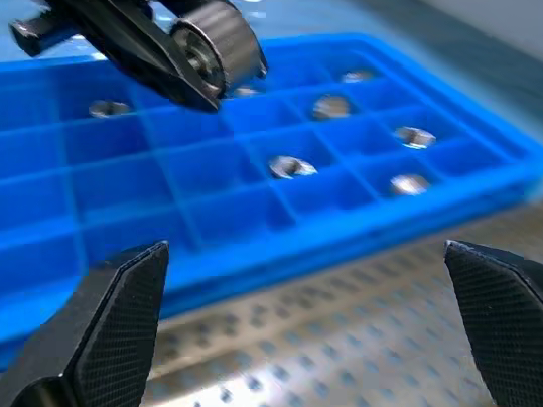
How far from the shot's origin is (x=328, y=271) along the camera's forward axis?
232 mm

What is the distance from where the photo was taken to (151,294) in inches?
3.45

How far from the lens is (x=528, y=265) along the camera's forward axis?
7.9 centimetres

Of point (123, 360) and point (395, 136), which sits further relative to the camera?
point (395, 136)

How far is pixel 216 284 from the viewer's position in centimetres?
17.3

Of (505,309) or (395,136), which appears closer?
(505,309)

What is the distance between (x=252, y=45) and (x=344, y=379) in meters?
0.161

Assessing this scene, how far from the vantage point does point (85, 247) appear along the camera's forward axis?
198 mm

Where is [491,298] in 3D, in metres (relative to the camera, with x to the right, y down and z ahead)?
(0.047, 0.020, 0.084)

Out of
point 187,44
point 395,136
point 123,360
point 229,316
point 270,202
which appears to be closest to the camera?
point 123,360

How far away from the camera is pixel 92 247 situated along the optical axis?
20.1 centimetres

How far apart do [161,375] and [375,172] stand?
180 millimetres

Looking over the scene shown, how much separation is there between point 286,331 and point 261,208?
0.245ft

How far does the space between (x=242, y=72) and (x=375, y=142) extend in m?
0.173

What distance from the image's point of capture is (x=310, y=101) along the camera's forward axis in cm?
32.9

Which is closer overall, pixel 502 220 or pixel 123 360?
pixel 123 360

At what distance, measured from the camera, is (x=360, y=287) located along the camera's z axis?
23.0 centimetres

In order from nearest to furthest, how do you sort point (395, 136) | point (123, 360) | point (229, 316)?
point (123, 360) → point (229, 316) → point (395, 136)

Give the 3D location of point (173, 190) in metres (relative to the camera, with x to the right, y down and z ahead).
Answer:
(-0.056, -0.007, 0.226)

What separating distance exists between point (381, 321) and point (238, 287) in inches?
3.53

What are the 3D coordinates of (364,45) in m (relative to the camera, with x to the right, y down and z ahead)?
(0.087, -0.148, 0.375)

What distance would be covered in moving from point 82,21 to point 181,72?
0.170 ft

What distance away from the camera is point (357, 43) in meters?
0.375
